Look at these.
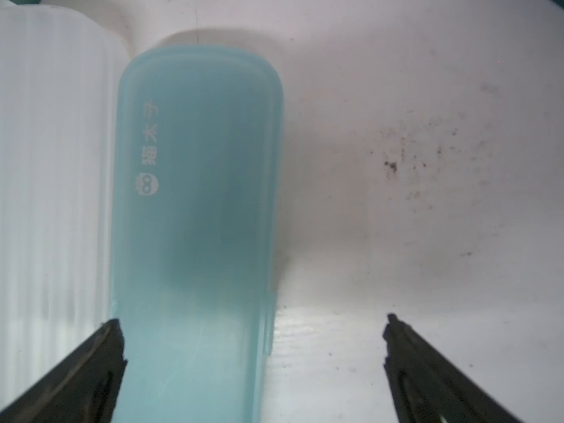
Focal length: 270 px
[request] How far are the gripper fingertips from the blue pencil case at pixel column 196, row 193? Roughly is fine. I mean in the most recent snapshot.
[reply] 5 cm
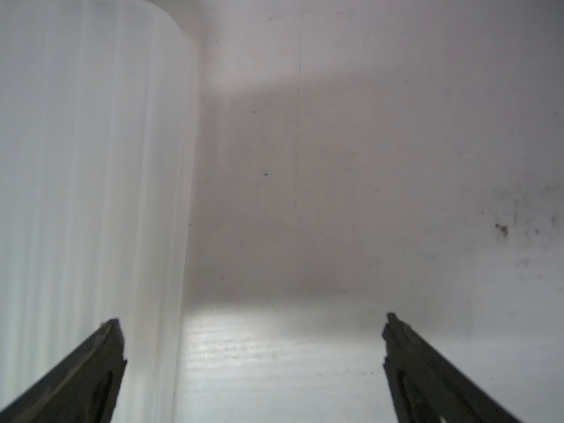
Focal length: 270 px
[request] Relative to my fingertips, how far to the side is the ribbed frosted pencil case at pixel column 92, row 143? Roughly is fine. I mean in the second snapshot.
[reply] left 7 cm
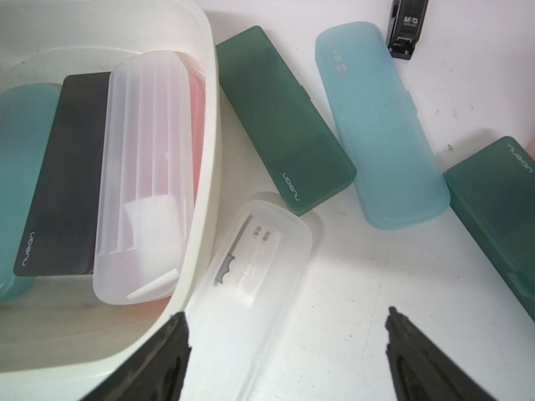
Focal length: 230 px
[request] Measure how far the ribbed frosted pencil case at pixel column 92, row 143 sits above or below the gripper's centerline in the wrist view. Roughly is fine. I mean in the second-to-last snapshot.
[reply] up 5 cm
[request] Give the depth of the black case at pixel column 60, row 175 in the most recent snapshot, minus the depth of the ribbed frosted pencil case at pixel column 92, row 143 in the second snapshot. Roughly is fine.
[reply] 10 cm
